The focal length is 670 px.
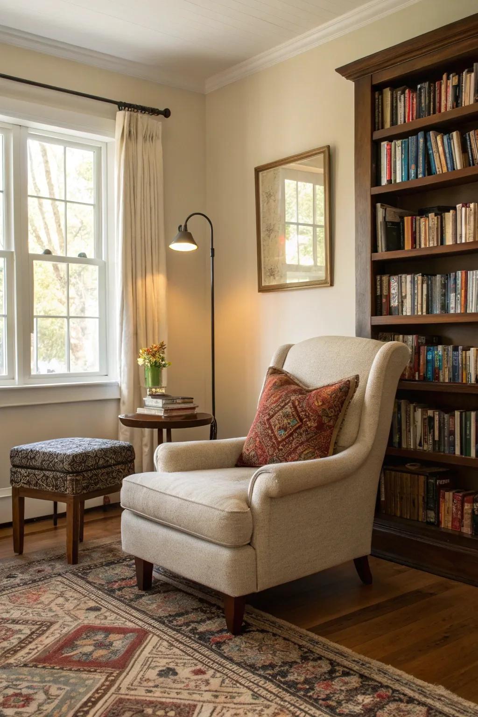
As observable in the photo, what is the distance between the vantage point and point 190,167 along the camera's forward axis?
15.1 ft

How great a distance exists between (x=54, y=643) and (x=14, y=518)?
1.13 m

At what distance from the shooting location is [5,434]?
3.80 meters

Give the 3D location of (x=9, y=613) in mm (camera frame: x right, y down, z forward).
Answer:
(-862, 955, 2529)

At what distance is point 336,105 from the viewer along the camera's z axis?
372 cm

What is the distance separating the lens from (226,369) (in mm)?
4562

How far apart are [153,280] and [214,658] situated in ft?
8.69

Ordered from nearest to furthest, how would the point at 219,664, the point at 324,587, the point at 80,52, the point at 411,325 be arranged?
the point at 219,664 → the point at 324,587 → the point at 411,325 → the point at 80,52

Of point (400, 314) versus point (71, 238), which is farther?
point (71, 238)

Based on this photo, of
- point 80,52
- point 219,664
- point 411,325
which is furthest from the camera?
point 80,52

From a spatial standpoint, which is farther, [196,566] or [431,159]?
[431,159]

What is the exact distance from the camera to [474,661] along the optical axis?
2.12 meters

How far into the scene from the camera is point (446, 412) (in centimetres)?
310

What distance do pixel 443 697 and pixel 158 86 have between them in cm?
388

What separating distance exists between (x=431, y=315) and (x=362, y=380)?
0.50 m

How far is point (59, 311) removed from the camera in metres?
4.14

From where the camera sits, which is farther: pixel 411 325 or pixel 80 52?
pixel 80 52

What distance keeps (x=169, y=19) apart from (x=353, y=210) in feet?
4.74

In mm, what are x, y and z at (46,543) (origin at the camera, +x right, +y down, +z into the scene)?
(-984, 948, 3455)

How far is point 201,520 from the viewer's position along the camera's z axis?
2340mm

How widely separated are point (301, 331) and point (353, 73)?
1.42 m

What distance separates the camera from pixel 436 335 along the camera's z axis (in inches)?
129

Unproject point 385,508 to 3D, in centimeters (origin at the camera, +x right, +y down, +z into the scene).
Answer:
(71, 73, 328)
